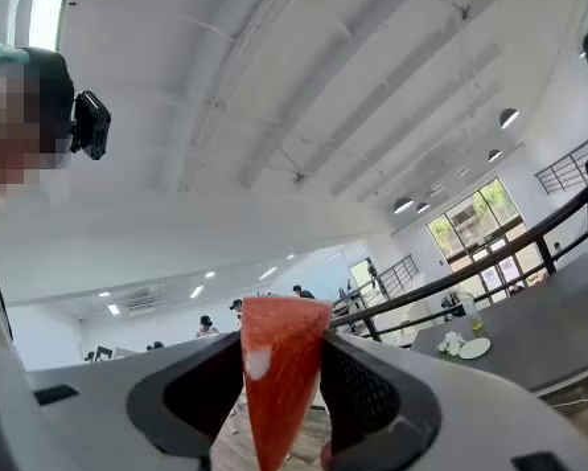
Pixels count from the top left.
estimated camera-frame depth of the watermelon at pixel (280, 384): 7.4 centimeters
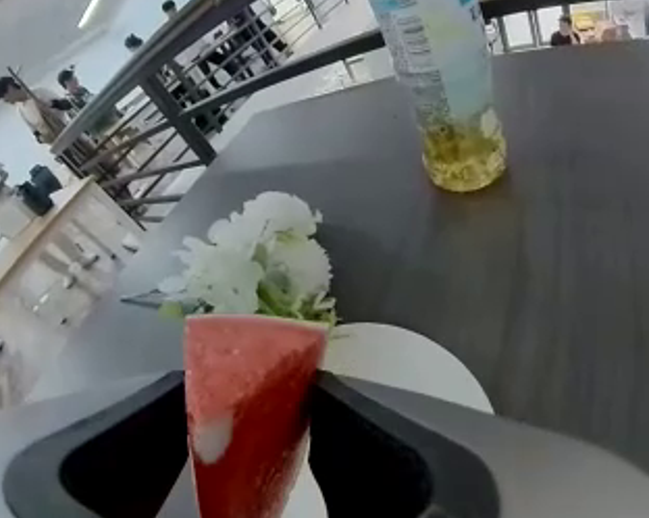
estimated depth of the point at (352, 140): 35.4 centimeters
